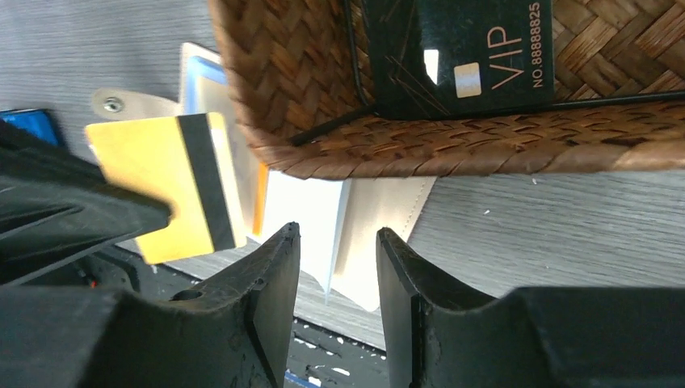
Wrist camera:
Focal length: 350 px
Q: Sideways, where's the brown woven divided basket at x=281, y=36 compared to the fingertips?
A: Just about 1.7 cm to the left.
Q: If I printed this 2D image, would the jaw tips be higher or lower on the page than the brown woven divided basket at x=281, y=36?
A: In the 2D image, the jaw tips appear lower than the brown woven divided basket at x=281, y=36.
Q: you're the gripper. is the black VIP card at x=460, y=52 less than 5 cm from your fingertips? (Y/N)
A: N
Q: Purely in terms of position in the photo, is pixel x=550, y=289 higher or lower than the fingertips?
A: In the photo, pixel x=550, y=289 appears lower than the fingertips.
